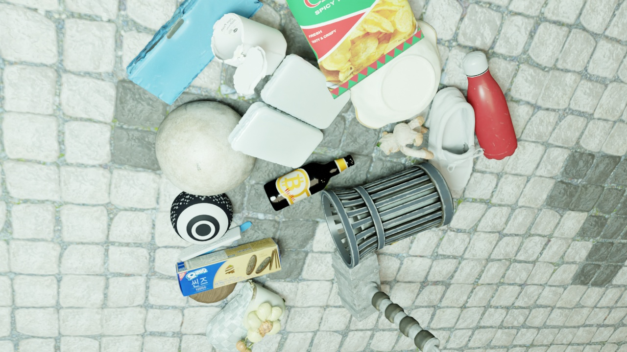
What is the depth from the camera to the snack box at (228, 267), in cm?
92.0
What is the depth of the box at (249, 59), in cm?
68.6
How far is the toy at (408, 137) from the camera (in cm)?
89.2
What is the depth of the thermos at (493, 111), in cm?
89.9
